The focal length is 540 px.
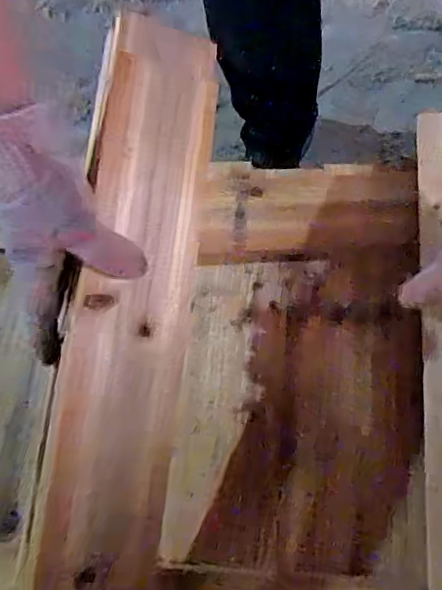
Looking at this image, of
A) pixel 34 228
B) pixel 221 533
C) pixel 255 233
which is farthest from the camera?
pixel 255 233

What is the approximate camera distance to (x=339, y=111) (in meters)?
0.88

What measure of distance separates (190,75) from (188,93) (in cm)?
1.6

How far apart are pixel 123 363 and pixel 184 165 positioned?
0.16 m

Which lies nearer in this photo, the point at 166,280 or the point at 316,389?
the point at 166,280

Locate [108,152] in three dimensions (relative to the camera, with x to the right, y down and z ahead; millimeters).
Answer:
(-79, -108, 415)

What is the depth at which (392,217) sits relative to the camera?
53.9cm

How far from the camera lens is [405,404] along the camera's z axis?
1.636 ft

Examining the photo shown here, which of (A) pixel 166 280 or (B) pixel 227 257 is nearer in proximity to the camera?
(A) pixel 166 280

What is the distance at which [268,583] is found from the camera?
18.90 inches

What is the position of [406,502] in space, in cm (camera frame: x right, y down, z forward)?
(16.7, 18.3, 47.3)

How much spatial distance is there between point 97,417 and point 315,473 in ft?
0.69

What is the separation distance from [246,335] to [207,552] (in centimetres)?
19.2

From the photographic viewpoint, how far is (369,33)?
0.90 metres

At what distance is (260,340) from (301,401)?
7.1 cm

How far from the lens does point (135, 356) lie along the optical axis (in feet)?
1.39

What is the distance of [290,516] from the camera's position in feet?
1.63

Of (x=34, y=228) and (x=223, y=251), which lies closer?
(x=34, y=228)

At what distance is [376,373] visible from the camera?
515mm

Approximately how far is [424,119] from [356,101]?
390 mm

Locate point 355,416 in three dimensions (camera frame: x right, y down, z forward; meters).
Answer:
(0.131, 0.113, 0.510)

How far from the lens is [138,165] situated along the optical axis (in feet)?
1.40

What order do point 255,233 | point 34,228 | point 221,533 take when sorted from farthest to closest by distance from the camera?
1. point 255,233
2. point 221,533
3. point 34,228
